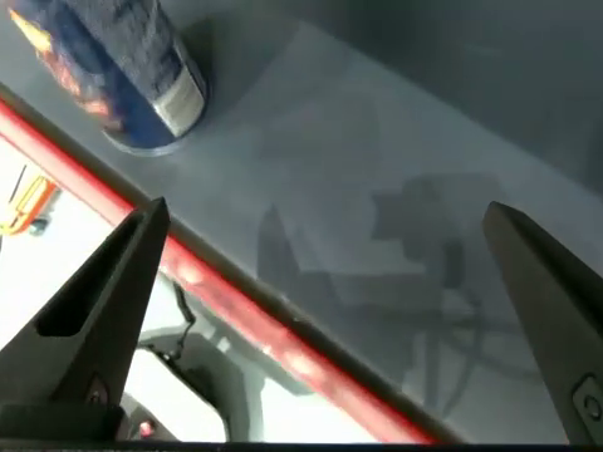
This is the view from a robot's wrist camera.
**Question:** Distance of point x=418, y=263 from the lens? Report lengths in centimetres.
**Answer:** Roughly 22.1 cm.

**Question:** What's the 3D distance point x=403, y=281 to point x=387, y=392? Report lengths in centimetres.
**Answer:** Roughly 5.6 cm.

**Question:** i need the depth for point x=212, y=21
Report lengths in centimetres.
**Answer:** Roughly 27.0 cm.

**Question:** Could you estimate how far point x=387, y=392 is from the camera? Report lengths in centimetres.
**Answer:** Roughly 20.5 cm.

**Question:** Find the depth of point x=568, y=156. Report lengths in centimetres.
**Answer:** Roughly 23.3 cm.

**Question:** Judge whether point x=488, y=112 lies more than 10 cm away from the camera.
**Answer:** Yes.

